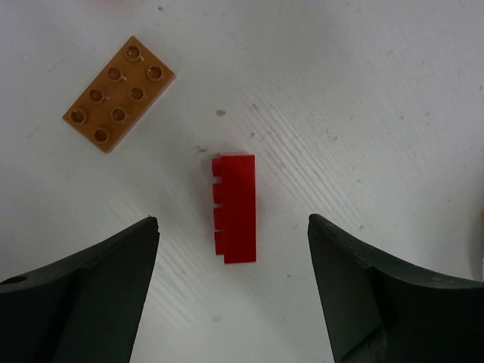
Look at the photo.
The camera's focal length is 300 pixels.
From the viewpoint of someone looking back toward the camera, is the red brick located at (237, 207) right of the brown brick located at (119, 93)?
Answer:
No
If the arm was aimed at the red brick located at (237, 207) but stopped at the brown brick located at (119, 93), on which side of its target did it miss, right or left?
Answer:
Left
